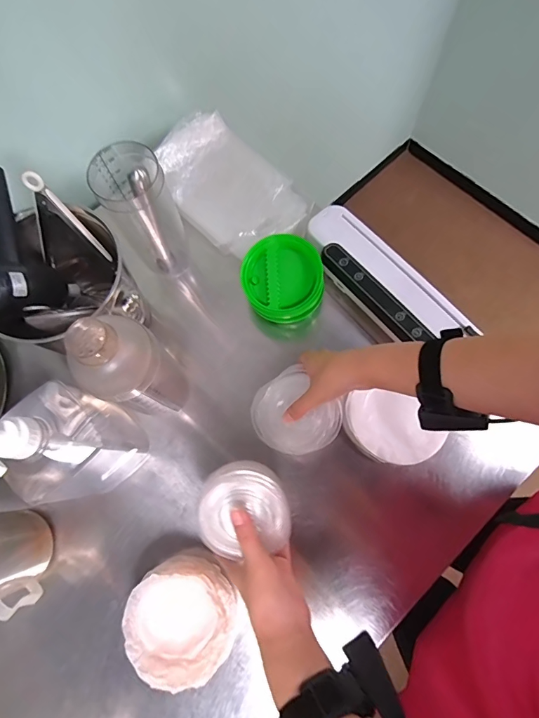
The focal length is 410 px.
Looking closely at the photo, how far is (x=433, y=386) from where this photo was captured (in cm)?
41.0

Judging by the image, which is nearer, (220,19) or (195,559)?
(195,559)

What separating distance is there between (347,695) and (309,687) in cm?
3.7

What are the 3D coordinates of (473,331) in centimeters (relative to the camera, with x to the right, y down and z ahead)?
(28.9, -3.9, 58.0)

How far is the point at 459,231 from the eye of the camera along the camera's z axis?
1.50 m

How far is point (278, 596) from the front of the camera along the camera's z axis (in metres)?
0.42

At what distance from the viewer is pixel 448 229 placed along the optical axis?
149.3cm

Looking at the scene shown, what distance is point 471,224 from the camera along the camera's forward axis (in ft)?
4.88

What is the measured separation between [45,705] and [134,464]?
0.31 meters

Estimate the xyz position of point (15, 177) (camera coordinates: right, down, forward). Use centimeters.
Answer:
(-46.7, -33.4, 73.6)

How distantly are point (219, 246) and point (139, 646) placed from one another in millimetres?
577

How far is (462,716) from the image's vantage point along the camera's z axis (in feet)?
1.32

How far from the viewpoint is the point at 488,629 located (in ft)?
1.41

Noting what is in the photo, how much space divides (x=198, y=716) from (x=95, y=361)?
0.47 meters

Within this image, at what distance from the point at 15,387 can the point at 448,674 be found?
69.7 centimetres

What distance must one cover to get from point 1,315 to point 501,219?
163.6 centimetres

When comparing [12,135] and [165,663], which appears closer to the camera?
[165,663]

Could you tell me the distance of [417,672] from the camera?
526mm

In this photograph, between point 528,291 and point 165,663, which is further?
point 528,291

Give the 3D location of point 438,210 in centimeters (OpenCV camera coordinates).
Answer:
(61.5, -54.1, 147.7)

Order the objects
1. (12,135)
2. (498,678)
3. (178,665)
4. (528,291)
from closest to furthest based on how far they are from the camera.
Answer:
(498,678)
(178,665)
(12,135)
(528,291)

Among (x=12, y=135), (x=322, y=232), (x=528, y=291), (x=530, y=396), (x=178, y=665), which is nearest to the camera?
(x=530, y=396)

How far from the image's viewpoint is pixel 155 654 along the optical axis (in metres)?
0.50
